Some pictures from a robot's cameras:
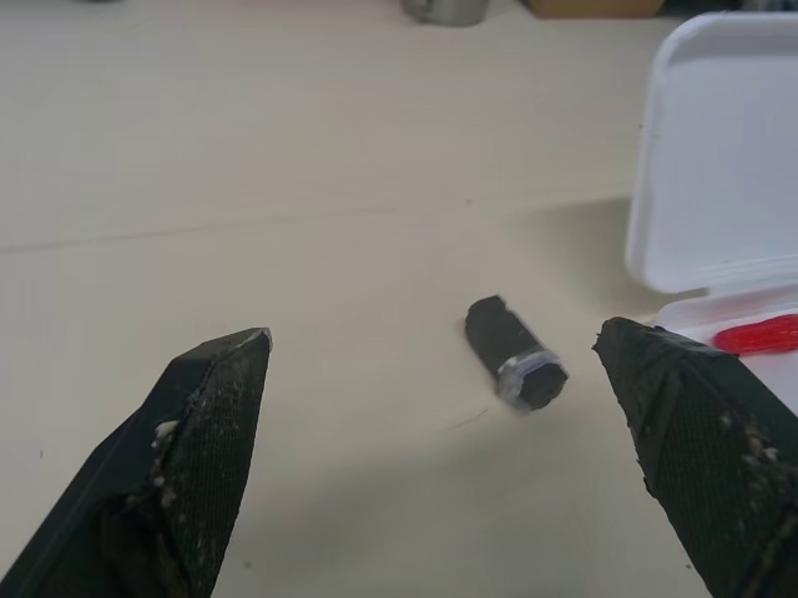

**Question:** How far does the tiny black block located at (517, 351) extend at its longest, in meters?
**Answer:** ~0.041 m

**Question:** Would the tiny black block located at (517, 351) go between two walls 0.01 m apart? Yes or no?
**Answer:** no

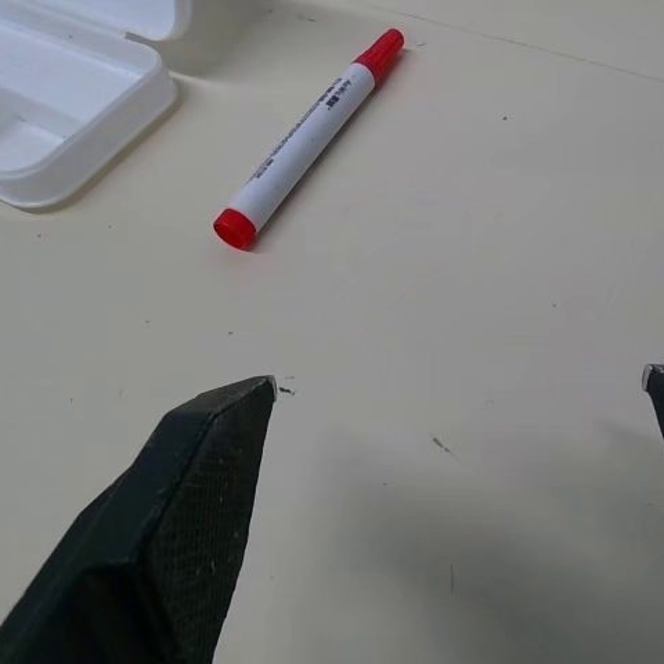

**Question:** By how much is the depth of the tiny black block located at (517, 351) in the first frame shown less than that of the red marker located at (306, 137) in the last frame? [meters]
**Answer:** 0.036 m

